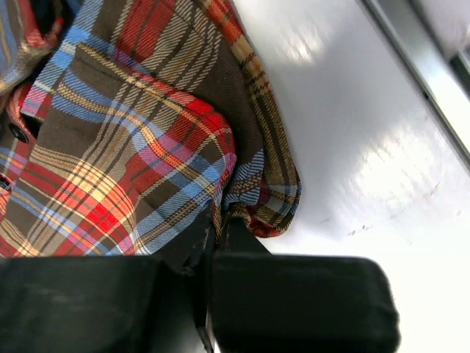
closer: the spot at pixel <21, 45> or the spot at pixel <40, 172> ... the spot at pixel <21, 45>
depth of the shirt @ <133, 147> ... 5 in
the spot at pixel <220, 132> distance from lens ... 5 in
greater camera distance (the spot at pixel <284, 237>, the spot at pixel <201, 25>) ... the spot at pixel <284, 237>
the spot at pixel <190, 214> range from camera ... 6 in
